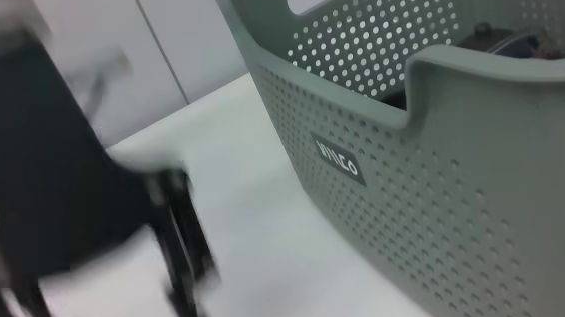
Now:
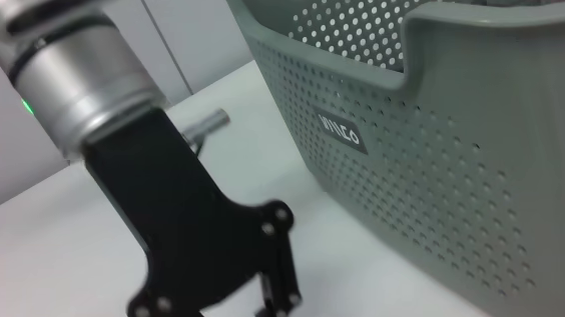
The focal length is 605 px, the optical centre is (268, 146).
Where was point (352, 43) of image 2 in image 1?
[352, 63]
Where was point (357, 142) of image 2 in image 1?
[355, 173]
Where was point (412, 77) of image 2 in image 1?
[414, 117]
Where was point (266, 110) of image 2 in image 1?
[263, 125]
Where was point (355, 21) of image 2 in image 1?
[355, 40]
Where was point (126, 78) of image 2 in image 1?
moved
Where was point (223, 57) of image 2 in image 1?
[221, 68]
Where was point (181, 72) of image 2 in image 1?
[178, 82]
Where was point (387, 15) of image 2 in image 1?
[388, 35]
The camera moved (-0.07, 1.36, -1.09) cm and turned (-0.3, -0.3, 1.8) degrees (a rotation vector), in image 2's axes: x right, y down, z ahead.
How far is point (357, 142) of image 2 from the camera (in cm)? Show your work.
In image 1: (355, 173)
Lens distortion: small
Without the rotation = (355, 173) rotated by (0.3, 0.3, -1.8) degrees = (359, 167)
Parallax in y = 167 - 142 = 25 px
Pixels from centre = 167 - 146 = 21 px
Depth = (focal length · move down - pixels from centre · move ahead) / parallax = (605 · 1.36 - 21 · (-1.09)) / 25 = (822.8 - (-22.89)) / 25 = 845.69 / 25 = 33.8 cm
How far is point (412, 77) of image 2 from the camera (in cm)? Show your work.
In image 1: (414, 117)
Lens distortion: small
Without the rotation = (414, 117) rotated by (0.3, 0.3, -1.8) degrees = (416, 109)
Parallax in y = 109 - 77 = 32 px
Pixels from centre = 109 - 146 = -37 px
Depth = (focal length · move down - pixels from centre · move ahead) / parallax = (605 · 1.36 - (-37) · (-1.09)) / 32 = (822.8 - 40.33) / 32 = 782.47 / 32 = 24.5 cm
